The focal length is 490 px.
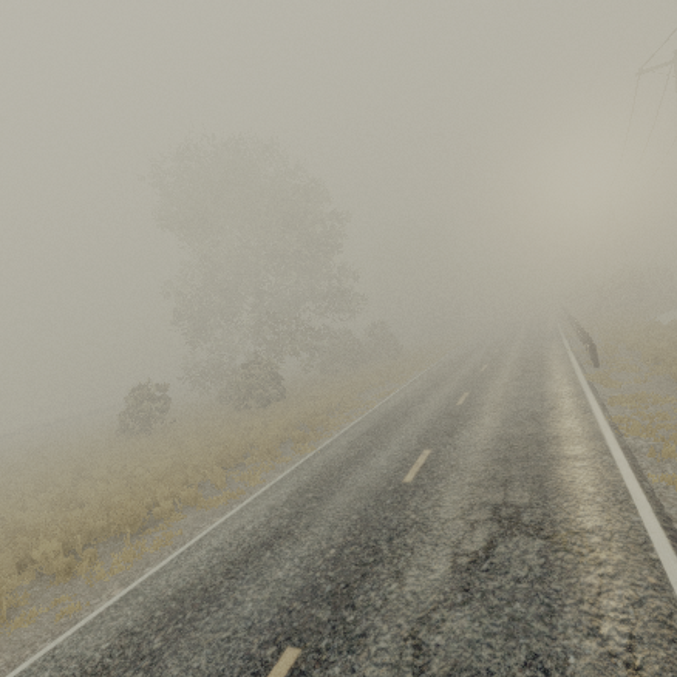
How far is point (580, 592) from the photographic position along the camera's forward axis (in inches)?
214

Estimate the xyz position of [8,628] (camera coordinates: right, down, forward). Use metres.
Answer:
(-5.23, 4.61, 6.92)

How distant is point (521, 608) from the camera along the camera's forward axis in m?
5.26

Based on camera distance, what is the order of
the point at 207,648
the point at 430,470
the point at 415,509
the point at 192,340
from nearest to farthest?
the point at 207,648
the point at 415,509
the point at 430,470
the point at 192,340

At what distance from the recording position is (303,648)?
4974mm

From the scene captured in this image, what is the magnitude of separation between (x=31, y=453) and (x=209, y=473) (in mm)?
18338

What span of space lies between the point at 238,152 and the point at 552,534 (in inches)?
1302

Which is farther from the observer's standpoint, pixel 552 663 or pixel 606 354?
pixel 606 354

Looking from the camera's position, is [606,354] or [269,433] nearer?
[269,433]

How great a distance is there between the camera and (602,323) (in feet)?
110

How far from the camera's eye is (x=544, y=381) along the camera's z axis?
18405 millimetres

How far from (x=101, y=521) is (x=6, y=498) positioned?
907cm

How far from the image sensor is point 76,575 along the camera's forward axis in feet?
28.1

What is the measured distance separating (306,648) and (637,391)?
44.2 ft

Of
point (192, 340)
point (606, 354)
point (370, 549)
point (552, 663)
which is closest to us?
point (552, 663)

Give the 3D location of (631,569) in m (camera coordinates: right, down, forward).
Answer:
(3.24, 2.61, 5.80)

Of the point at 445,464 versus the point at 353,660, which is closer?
the point at 353,660

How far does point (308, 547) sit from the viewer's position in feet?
24.6

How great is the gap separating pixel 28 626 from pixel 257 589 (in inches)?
154

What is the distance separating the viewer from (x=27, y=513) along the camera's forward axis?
12826mm
